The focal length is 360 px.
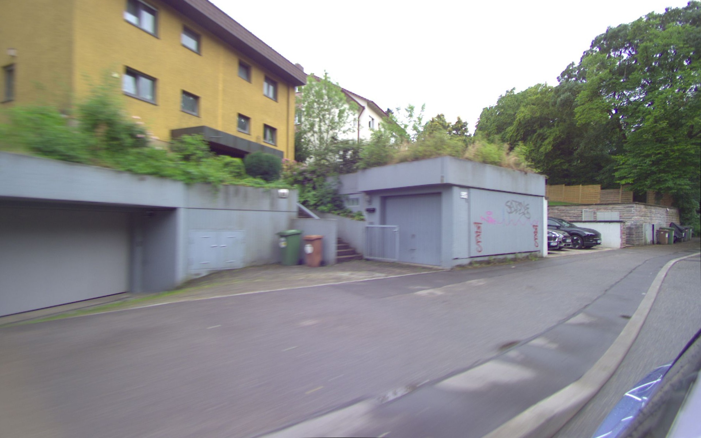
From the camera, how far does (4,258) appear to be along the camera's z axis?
737 centimetres

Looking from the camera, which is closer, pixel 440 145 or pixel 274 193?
pixel 440 145

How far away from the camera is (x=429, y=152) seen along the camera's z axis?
35.2ft

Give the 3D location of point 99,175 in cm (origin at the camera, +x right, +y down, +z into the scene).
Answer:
(-526, -80, 775)

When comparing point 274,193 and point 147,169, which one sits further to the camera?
point 274,193

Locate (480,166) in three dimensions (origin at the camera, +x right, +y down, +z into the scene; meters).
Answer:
(4.04, -1.39, 10.90)

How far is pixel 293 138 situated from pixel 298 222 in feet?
37.9

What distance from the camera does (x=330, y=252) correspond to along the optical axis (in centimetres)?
1104

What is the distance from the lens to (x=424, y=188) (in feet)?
36.1

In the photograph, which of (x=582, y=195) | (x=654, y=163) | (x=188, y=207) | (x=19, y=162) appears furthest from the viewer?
(x=582, y=195)

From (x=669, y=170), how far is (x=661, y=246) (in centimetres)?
1179

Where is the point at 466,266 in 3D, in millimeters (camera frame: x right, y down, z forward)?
(3422, 1422, 10257)

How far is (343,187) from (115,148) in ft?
24.8

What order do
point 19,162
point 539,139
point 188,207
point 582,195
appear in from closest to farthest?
point 19,162, point 188,207, point 582,195, point 539,139

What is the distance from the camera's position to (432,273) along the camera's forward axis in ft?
29.9

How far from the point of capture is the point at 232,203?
11.0 metres

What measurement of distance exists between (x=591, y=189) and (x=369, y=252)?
31.0 metres

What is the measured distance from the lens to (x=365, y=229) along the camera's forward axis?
12449 mm

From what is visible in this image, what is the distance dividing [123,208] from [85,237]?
1097mm

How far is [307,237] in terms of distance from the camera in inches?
424

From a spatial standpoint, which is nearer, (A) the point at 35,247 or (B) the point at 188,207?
(A) the point at 35,247

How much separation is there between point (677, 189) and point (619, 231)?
34.5 feet

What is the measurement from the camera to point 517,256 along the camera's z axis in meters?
12.2
